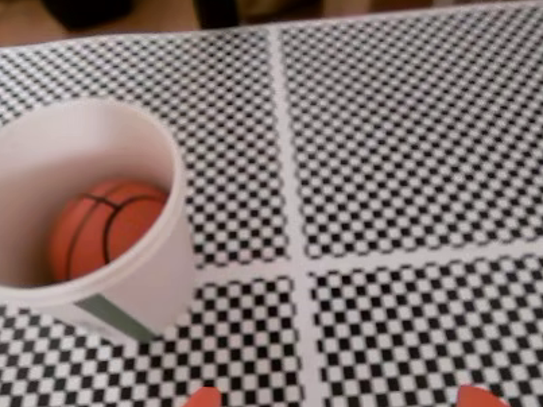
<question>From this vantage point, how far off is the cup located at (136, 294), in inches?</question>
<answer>7.3 in, roughly.</answer>
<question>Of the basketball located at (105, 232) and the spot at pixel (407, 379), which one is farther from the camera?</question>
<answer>The spot at pixel (407, 379) is more distant.</answer>
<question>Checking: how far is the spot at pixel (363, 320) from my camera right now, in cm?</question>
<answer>24.8 cm or so.</answer>
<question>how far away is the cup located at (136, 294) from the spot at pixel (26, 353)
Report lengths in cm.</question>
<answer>Close to 10.7 cm.</answer>
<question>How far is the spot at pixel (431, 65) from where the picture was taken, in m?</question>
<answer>0.336 m, roughly.</answer>
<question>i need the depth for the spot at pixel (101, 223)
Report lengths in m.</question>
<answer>Its depth is about 0.202 m.</answer>
